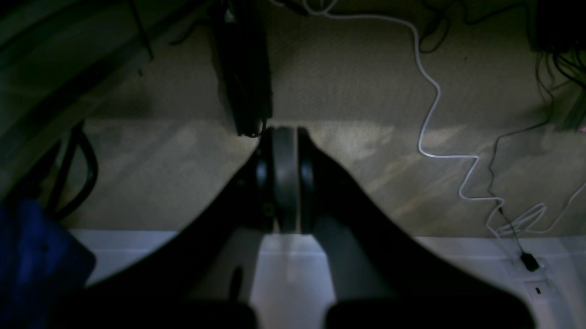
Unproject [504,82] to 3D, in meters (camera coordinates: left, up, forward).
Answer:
(-0.567, 0.223, 0.667)

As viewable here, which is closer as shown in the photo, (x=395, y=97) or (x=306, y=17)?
(x=306, y=17)

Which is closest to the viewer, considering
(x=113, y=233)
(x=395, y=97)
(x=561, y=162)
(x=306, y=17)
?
(x=306, y=17)

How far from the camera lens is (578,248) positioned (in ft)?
3.906

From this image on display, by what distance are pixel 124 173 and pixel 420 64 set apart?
38.17 inches

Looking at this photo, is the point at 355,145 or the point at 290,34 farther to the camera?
the point at 355,145

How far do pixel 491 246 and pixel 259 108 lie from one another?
4.127 feet

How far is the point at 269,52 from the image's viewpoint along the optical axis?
1.950 feet

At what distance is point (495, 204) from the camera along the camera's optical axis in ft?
3.379

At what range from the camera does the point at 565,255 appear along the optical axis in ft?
3.828

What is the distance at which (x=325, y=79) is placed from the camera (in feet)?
2.104

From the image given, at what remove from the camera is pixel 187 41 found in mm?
583

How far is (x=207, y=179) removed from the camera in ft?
2.929

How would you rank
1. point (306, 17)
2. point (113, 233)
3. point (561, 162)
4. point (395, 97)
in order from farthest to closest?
1. point (113, 233)
2. point (561, 162)
3. point (395, 97)
4. point (306, 17)

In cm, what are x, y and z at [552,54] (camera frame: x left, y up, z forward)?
(-65.0, 27.9, 61.8)

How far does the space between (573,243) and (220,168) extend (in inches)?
66.91

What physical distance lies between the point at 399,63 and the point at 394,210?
2.039ft

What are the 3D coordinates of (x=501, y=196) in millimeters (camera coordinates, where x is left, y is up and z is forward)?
(-829, -128, 996)

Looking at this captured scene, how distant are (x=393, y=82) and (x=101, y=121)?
82.3 cm

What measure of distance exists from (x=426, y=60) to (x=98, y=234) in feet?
4.560

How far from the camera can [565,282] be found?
1.109 m

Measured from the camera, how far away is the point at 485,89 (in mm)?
678
